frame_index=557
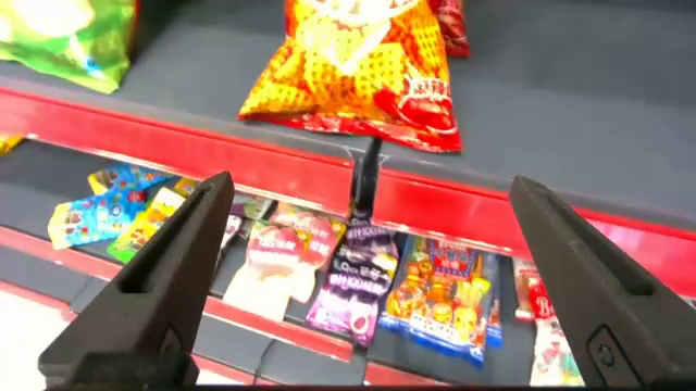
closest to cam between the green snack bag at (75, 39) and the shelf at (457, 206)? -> the shelf
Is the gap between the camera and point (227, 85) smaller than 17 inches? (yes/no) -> yes
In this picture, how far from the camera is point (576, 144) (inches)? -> 9.9 inches
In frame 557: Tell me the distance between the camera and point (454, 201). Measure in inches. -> 8.6 inches
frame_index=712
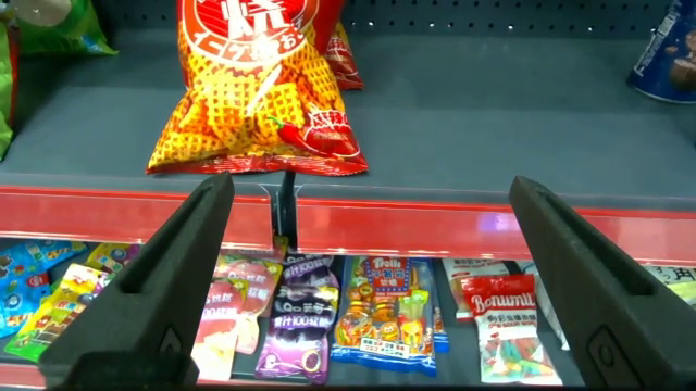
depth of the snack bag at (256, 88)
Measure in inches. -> 8.8 inches
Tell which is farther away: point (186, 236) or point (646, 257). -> point (646, 257)
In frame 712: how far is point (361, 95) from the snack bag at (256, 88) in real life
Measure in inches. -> 5.9 inches
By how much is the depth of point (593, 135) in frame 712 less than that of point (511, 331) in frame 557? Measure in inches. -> 9.2 inches
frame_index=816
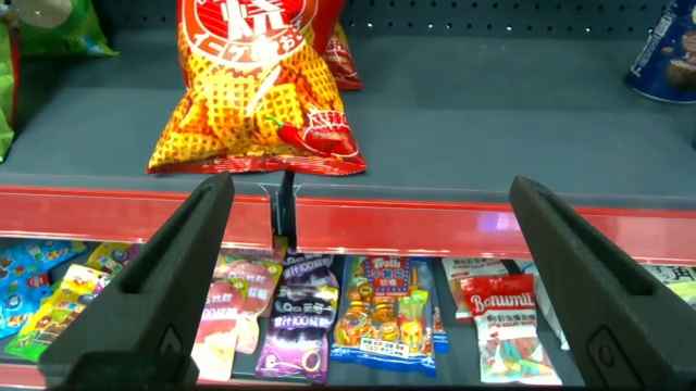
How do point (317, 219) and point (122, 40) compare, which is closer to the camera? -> point (317, 219)
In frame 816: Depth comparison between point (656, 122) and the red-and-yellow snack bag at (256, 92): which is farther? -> point (656, 122)
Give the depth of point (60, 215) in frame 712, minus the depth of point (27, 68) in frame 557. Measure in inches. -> -1.8 inches
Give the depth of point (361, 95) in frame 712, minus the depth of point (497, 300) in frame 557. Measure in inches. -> -8.6 inches
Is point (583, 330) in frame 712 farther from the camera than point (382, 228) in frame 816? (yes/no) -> no
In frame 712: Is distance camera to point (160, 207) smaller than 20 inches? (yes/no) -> yes
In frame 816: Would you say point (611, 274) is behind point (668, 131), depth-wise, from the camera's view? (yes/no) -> no
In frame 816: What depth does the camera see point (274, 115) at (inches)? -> 9.0 inches
